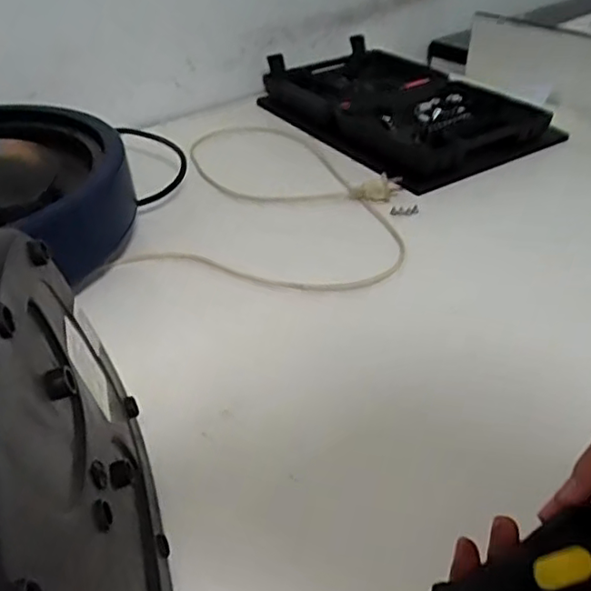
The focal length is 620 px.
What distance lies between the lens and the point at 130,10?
0.759m

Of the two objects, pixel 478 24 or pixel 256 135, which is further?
pixel 478 24

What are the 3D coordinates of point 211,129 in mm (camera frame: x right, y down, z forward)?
(-111, -218, 814)

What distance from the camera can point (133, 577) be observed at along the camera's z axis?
272 mm

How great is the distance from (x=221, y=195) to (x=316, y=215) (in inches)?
4.22

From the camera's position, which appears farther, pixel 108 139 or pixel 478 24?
pixel 478 24

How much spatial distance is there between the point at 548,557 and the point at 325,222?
1.535 feet

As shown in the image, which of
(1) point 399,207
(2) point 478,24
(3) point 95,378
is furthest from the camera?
(2) point 478,24

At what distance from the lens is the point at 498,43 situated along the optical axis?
0.844 meters

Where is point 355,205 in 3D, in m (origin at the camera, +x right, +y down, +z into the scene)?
(0.064, -0.096, 0.656)

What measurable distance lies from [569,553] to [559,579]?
0.011m

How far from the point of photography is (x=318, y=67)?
928 millimetres

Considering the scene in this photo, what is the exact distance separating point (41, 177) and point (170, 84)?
369 millimetres

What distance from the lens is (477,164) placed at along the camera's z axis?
69.7cm

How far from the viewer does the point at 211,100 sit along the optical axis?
0.922 metres

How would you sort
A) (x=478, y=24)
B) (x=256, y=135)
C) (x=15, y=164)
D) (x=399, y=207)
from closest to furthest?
(x=15, y=164) < (x=399, y=207) < (x=256, y=135) < (x=478, y=24)

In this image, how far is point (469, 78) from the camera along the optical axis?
2.947 feet

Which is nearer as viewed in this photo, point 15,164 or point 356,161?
point 15,164

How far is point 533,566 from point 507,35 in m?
0.783

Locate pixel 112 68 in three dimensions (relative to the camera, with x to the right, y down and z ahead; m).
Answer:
(-0.257, -0.319, 0.869)

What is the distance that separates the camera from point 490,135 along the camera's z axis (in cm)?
69.4

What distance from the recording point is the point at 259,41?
91.7 centimetres

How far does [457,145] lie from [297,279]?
0.235 metres
